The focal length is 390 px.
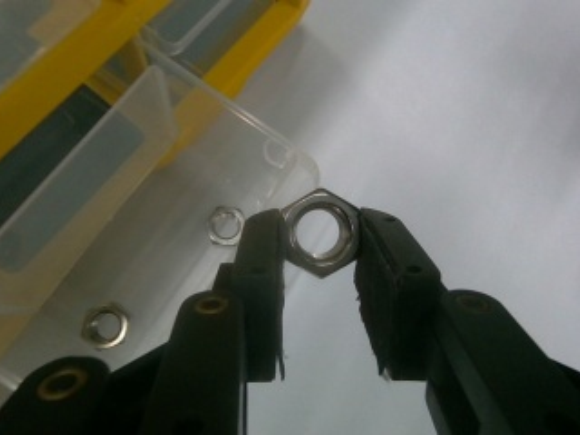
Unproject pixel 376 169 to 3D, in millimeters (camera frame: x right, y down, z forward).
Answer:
(58, -32, 267)

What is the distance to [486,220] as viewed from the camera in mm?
272

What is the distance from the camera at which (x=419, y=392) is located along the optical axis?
238 mm

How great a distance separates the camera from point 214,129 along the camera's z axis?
0.253 m

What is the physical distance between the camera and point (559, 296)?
0.268 meters

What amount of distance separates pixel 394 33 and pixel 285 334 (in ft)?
0.759

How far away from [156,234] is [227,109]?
0.093m

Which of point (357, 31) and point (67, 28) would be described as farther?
point (357, 31)

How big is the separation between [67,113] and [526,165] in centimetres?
31.0

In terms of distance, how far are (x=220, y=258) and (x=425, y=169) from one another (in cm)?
15.2

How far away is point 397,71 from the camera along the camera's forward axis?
0.288 m

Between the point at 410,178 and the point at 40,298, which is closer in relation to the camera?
the point at 40,298

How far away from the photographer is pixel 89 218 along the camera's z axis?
0.636ft

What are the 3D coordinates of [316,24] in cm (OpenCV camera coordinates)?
(1.9, -14.0, 28.5)

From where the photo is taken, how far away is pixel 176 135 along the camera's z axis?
0.217 metres

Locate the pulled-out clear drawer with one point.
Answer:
(173, 218)

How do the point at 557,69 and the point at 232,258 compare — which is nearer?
the point at 232,258

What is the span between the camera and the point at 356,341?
0.238 m
